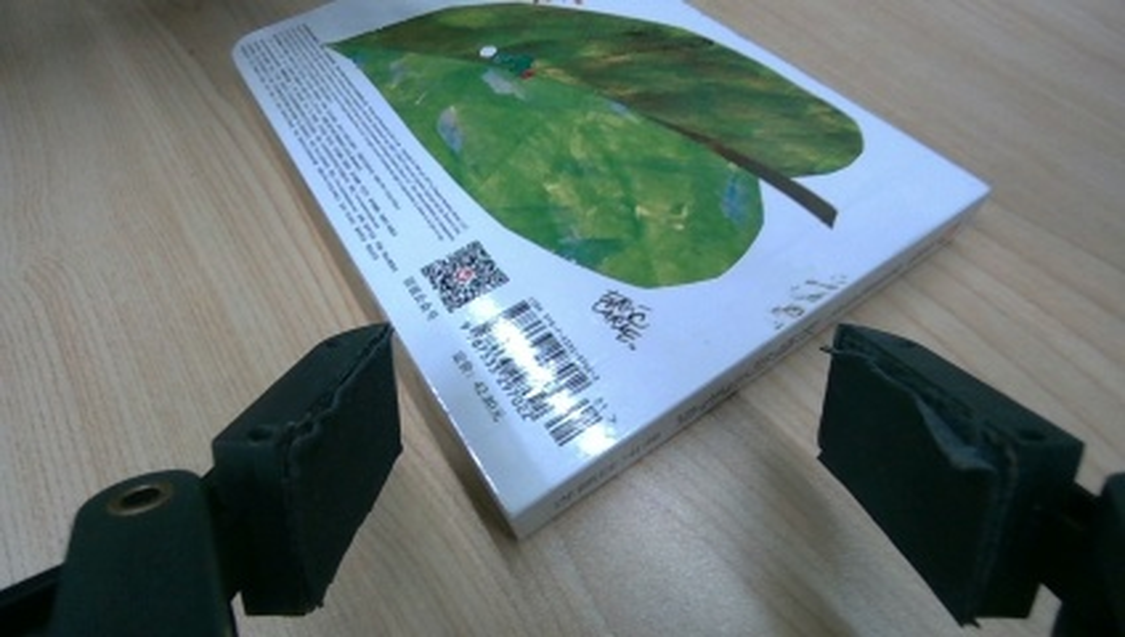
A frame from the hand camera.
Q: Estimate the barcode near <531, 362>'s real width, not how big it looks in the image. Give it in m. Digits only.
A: 0.015
